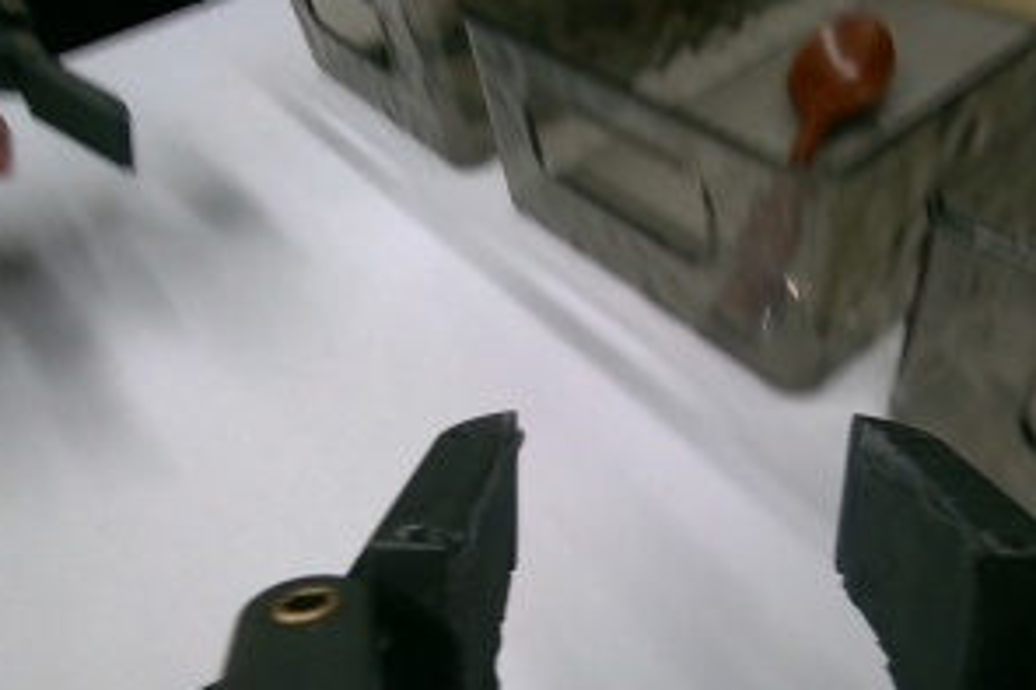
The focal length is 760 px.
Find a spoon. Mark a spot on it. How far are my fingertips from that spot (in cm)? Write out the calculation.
Where the fingertips would meet: at (664, 457), depth ≈ 11.2 cm
Spoon: at (838, 75), depth ≈ 29.7 cm
Ahead = object depth - fingertip depth = 29.7 - 11.2 = 18.5 cm
Right of the fingertips ≈ 8.3 cm
Down from the fingertips ≈ -13.9 cm
Straight-line distance = √(ahead² + right² + down²) = √(18.5² + 8.3² + (-13.9)²) = 24.6 cm
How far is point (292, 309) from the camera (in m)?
0.28
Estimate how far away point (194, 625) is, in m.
0.20
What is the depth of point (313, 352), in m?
0.26
